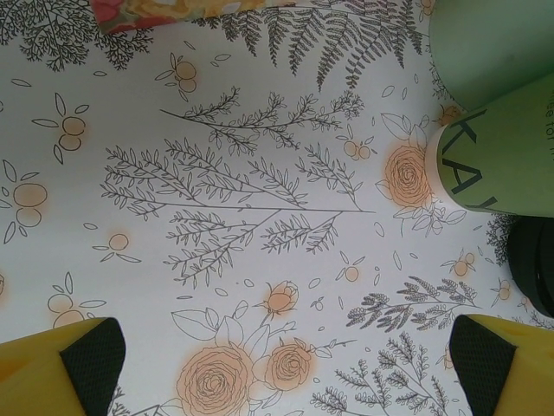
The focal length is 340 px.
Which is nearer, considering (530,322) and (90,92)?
(90,92)

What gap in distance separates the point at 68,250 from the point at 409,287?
19.9 centimetres

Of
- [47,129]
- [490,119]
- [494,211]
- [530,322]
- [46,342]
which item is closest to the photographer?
[46,342]

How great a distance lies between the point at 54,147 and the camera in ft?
0.511

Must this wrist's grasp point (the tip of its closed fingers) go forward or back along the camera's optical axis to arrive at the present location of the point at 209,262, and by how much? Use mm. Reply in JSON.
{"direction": "forward", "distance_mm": 85}

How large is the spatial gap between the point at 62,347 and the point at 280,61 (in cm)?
17.6

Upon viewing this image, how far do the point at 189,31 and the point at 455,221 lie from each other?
0.211 metres

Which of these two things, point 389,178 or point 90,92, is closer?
point 90,92

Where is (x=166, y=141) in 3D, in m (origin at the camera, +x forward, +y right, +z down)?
(0.173, -0.058, -0.034)

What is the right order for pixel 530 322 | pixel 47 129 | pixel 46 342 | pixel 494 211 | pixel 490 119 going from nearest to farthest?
pixel 46 342 < pixel 47 129 < pixel 490 119 < pixel 494 211 < pixel 530 322

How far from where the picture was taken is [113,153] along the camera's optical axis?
0.540 feet

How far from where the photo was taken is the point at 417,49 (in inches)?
9.15

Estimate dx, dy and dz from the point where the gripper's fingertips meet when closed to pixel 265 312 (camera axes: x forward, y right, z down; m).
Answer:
(0.094, -0.010, 0.024)

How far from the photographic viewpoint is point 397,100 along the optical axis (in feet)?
0.738

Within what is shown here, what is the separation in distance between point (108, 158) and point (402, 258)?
184 millimetres

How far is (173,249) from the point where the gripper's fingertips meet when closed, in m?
0.098

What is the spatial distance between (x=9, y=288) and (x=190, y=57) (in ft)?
0.459

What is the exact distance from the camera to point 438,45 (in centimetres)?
23.1

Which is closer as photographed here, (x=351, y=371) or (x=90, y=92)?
(x=90, y=92)

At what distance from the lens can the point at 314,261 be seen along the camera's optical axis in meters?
0.199

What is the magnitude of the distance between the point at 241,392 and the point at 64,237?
0.120 m

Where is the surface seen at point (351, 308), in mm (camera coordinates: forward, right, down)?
(207, 44, 62)

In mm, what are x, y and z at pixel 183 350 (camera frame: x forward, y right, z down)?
(172, -50, 73)

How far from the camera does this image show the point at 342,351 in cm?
20.4

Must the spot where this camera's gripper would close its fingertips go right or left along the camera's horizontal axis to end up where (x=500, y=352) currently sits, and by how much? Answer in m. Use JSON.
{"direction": "right", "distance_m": 0.047}

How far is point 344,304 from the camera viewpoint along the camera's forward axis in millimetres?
205

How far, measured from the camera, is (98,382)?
0.274 feet
